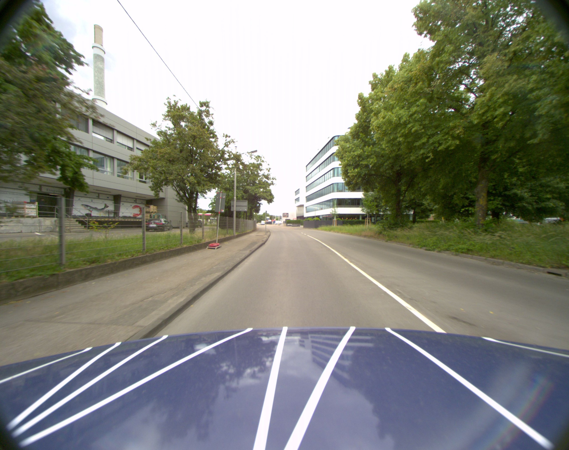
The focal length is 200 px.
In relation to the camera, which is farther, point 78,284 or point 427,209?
point 427,209

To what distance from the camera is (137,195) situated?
25.9 metres

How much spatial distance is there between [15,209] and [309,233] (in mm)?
28150

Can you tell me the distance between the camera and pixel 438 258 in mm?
9856

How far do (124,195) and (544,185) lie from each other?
135 feet

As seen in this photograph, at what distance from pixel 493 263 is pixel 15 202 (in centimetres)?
1392

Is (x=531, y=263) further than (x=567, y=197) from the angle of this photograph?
No

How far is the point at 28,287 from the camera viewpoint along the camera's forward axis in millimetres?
3715

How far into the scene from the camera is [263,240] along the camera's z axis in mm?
19488

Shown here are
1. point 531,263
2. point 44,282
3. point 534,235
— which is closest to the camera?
point 44,282

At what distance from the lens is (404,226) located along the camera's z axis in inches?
681

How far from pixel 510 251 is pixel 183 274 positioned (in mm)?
12064

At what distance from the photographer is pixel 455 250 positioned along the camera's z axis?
9986mm

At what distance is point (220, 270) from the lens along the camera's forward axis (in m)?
7.36

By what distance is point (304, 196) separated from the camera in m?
78.2

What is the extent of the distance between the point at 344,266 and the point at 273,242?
1101cm

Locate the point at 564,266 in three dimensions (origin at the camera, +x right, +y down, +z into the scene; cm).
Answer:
(860, 121, 616)

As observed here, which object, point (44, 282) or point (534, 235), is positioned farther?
point (534, 235)

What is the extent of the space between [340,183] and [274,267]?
42008 mm

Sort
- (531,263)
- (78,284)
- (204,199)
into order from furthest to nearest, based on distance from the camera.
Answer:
(204,199)
(531,263)
(78,284)

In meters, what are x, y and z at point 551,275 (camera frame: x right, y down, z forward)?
(8.18, 1.47, 6.14)

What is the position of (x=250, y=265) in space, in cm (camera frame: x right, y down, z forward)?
(-152, 166, 862)

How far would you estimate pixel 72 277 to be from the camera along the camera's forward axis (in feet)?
14.7
